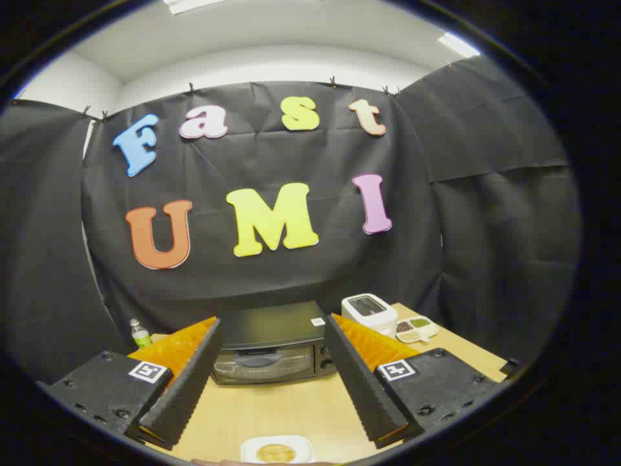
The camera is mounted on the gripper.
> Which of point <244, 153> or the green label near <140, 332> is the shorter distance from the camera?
green label near <140, 332>
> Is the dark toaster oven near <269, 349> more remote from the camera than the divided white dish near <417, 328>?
No.
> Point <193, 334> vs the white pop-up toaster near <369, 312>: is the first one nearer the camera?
Yes.
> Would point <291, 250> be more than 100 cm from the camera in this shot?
No.
